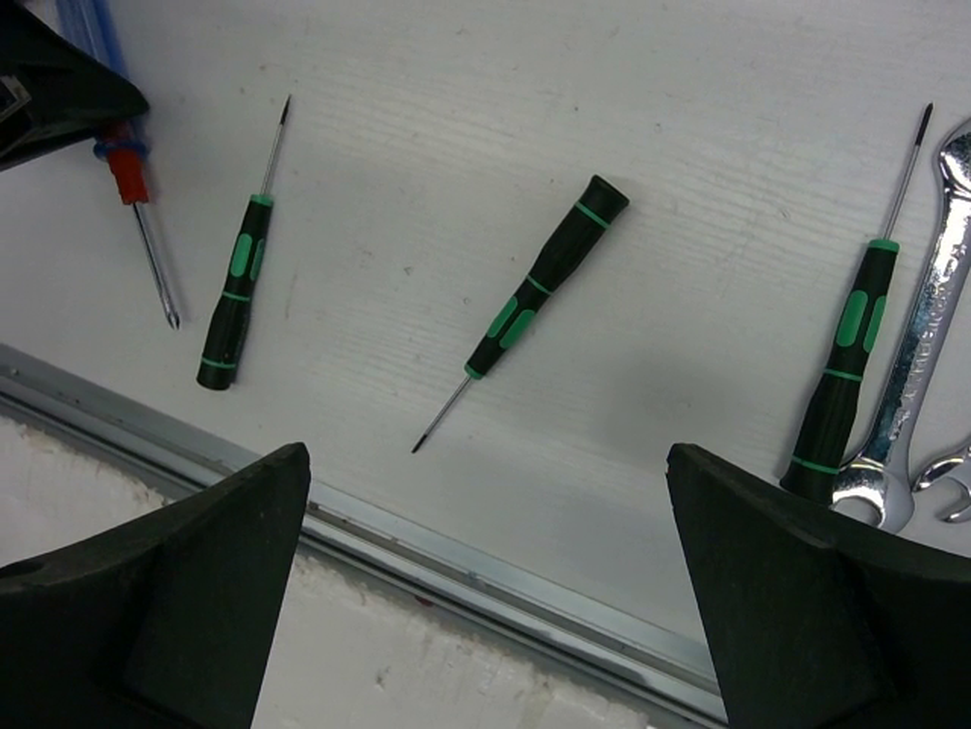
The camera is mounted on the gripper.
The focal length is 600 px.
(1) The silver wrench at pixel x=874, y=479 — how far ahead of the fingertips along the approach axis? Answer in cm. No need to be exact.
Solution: 3 cm in the pointing direction.
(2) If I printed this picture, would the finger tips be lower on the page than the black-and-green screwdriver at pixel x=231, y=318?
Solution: Yes.
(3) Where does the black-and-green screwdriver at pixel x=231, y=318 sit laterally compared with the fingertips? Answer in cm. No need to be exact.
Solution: My estimate is 12 cm left.
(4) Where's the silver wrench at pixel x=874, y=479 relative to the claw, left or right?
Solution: Right, I think.
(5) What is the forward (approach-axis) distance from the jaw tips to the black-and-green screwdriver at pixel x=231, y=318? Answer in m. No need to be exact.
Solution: Close to 0.13 m.
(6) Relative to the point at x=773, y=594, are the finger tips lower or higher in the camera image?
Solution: The finger tips are higher in the camera image.
